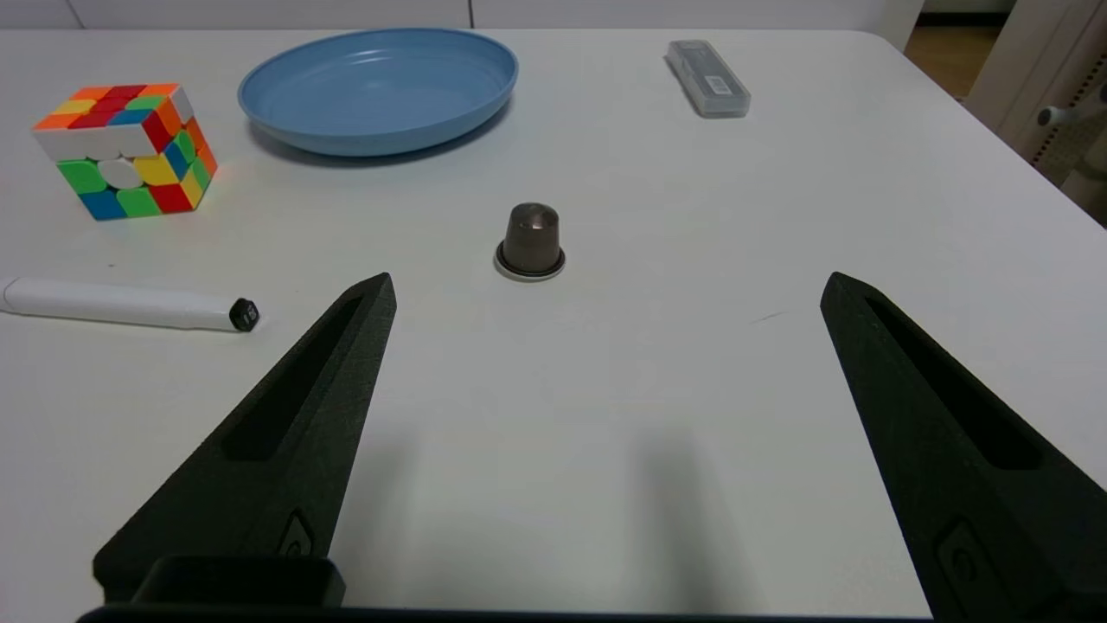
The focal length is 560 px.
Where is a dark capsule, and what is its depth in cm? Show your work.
Pixel: (529, 240)
Endpoints: (530, 202), (530, 279)
Size in pixels = 279 − 202 = 77 px
Real size ≈ 3.8 cm
Depth = focal length × real size / size in pixels = 560 × 3.8 / 77 = 27.6 cm
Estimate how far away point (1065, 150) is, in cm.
94.8
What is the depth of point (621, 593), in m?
0.175
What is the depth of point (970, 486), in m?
0.071
